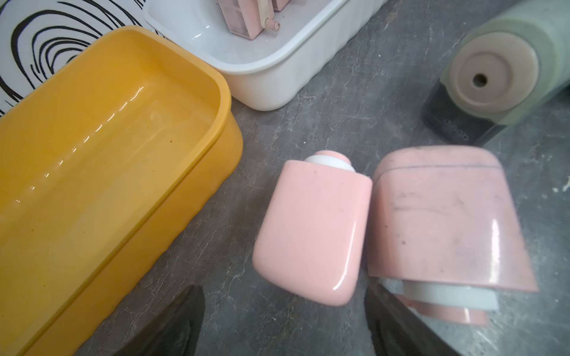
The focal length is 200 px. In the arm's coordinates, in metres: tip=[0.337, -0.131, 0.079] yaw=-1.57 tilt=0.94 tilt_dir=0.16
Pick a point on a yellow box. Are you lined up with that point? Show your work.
Yellow box: pixel (121, 144)
Going straight down, the gripper lands at: (283, 292)
Error right in the picture ≈ -0.234 m
Error up in the picture ≈ 0.160 m
Picture right, in the arm's axes = (cos(yaw), sin(yaw)) = (cos(-1.57), sin(-1.57)) = (0.001, -1.000)
Picture up, in the arm's axes = (-sin(yaw), cos(yaw)) = (1.000, 0.001)
Move = error right × picture right + error up × picture up = -0.234 × (0.001, -1.000) + 0.160 × (1.000, 0.001) = (0.160, 0.234) m
Target = tip + move = (0.337, -0.131) + (0.160, 0.234) = (0.497, 0.103) m
Distance to move = √(0.160² + 0.234²) = 0.283 m
Lined up (within 0.02 m)? 0.283 ≥ 0.02, so no
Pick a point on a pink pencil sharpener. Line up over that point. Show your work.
Pink pencil sharpener: pixel (446, 242)
Going straight down, the gripper lands at: (283, 292)
Error right in the picture ≈ 0.073 m
Error up in the picture ≈ 0.018 m
Picture right, in the arm's axes = (cos(yaw), sin(yaw)) = (cos(-1.57), sin(-1.57)) = (0.001, -1.000)
Picture up, in the arm's axes = (-sin(yaw), cos(yaw)) = (1.000, 0.001)
Move = error right × picture right + error up × picture up = 0.073 × (0.001, -1.000) + 0.018 × (1.000, 0.001) = (0.018, -0.073) m
Target = tip + move = (0.337, -0.131) + (0.018, -0.073) = (0.355, -0.204) m
Distance to move = √(0.018² + (-0.073)²) = 0.075 m
Lined up before the move (within 0.02 m)? 0.075 ≥ 0.02, so no
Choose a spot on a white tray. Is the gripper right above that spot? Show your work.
White tray: pixel (266, 67)
Going straight down, the gripper lands at: (283, 292)
Error right in the picture ≈ -0.014 m
Error up in the picture ≈ 0.154 m
Picture right, in the arm's axes = (cos(yaw), sin(yaw)) = (cos(-1.57), sin(-1.57)) = (0.001, -1.000)
Picture up, in the arm's axes = (-sin(yaw), cos(yaw)) = (1.000, 0.001)
Move = error right × picture right + error up × picture up = -0.014 × (0.001, -1.000) + 0.154 × (1.000, 0.001) = (0.154, 0.014) m
Target = tip + move = (0.337, -0.131) + (0.154, 0.014) = (0.491, -0.117) m
Distance to move = √(0.154² + 0.014²) = 0.155 m
Lined up (within 0.02 m)? 0.155 ≥ 0.02, so no
